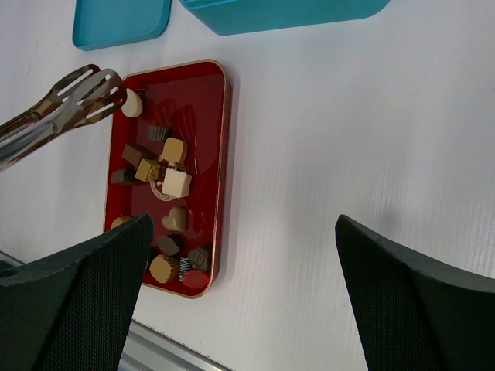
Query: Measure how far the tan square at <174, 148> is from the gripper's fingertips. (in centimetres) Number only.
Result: 20.1
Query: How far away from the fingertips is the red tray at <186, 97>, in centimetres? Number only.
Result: 23.0
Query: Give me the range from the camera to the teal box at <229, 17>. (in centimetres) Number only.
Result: 27.6
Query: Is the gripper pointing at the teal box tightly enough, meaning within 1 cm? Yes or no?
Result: no
